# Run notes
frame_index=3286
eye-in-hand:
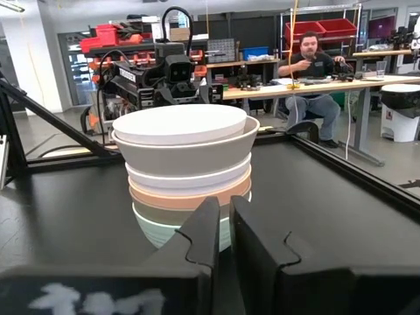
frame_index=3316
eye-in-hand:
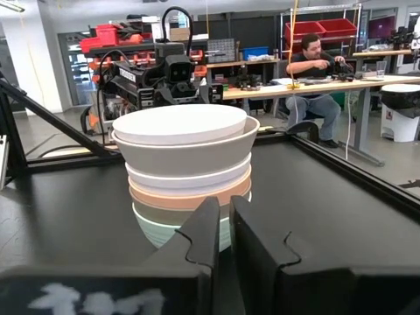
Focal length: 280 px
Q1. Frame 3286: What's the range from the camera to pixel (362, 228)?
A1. 40 cm

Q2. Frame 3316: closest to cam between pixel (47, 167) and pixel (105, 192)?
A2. pixel (105, 192)

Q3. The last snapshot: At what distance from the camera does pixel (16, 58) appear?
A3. 461 cm

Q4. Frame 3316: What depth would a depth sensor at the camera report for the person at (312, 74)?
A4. 274 cm

